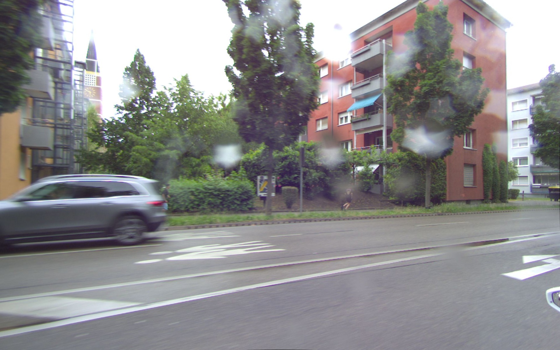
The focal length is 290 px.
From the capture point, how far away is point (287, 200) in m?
15.8

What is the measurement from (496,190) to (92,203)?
29.1m

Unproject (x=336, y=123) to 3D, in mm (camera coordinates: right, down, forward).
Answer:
(5498, -5221, 28888)

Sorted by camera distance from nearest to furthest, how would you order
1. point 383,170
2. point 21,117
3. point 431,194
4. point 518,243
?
1. point 518,243
2. point 21,117
3. point 431,194
4. point 383,170

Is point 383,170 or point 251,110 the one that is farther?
point 383,170

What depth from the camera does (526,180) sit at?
140 ft

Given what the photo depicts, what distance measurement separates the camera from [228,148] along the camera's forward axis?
85.3 feet

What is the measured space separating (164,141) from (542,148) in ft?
101

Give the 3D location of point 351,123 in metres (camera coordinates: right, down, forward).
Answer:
(6.04, -4.51, 25.10)

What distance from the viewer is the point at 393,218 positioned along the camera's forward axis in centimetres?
1245

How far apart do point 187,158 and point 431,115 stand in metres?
17.9

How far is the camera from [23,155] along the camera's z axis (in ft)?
51.7

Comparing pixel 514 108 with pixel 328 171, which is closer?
pixel 328 171

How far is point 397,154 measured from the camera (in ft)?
62.0

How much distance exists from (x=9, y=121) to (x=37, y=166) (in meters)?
5.34

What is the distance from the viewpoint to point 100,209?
6.70 metres

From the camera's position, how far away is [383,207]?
594 inches

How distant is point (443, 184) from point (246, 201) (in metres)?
14.1

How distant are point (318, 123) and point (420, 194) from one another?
14848 millimetres

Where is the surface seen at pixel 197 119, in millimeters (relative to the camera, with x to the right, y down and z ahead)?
(-7326, -4755, 24690)

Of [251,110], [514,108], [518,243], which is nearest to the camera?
[518,243]

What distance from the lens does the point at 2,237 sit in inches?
235

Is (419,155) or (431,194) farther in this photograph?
(431,194)
